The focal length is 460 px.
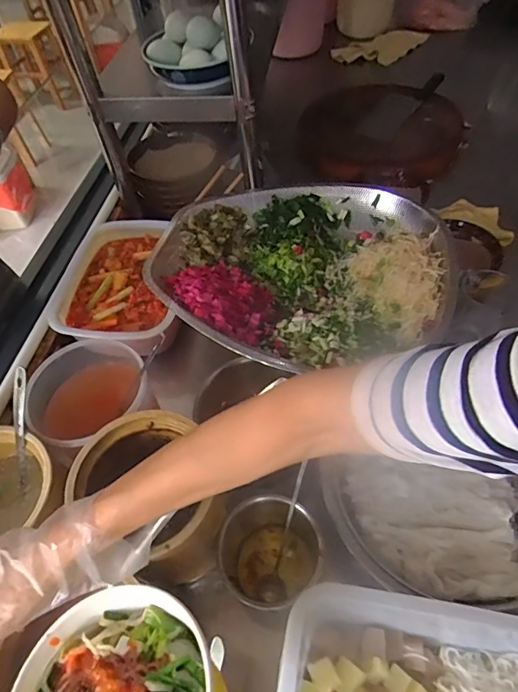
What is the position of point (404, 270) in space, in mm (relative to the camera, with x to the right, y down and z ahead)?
(217, -113, 693)

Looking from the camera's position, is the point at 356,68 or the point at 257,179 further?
the point at 356,68

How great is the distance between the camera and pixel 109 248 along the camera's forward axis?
35.06 inches

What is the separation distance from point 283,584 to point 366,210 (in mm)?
604

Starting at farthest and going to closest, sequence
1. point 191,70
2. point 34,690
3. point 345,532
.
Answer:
point 191,70
point 345,532
point 34,690

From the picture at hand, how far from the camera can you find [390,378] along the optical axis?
0.963 feet

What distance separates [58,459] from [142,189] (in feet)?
1.962

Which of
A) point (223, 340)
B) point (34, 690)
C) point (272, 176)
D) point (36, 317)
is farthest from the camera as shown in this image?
point (272, 176)

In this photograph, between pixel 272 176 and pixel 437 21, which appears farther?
pixel 437 21

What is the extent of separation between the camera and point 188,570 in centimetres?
55.2

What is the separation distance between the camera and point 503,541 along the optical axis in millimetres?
537

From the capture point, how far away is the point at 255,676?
64.8 centimetres

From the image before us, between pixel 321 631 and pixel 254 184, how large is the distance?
0.731 meters

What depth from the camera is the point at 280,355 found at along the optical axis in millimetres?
628

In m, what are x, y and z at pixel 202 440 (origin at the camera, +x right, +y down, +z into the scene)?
(-0.043, 0.072, 0.353)

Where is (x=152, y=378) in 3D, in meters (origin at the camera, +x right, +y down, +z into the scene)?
(-0.195, 0.059, 0.844)

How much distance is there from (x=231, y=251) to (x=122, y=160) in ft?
1.063

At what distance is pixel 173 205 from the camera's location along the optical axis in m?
1.010

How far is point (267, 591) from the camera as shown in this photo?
558mm

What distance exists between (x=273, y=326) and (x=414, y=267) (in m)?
0.229

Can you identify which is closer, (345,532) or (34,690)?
(34,690)

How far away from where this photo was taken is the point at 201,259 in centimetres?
72.5

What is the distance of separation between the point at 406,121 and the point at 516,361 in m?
1.208
